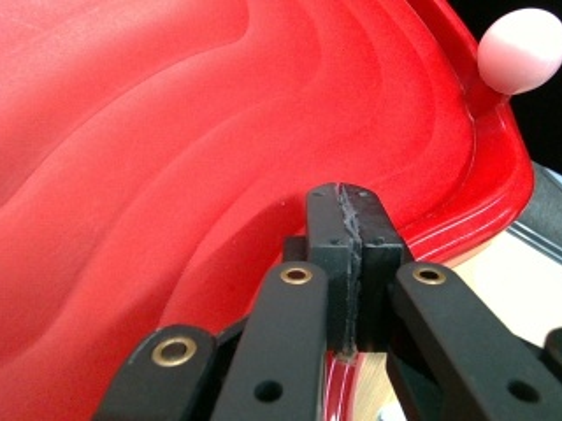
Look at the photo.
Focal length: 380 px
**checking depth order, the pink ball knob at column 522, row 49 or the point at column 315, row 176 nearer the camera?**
The nearer one is the point at column 315, row 176.

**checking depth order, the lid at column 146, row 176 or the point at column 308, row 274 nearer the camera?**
The nearer one is the point at column 308, row 274.

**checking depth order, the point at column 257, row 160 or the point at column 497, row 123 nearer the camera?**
The nearer one is the point at column 257, row 160.

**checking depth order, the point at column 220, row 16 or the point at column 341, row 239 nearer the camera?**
The nearer one is the point at column 341, row 239.

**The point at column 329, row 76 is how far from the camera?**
The point at column 329, row 76 sits about 0.130 m away.

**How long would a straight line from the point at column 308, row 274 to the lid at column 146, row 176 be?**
Best guess: 0.047 m.

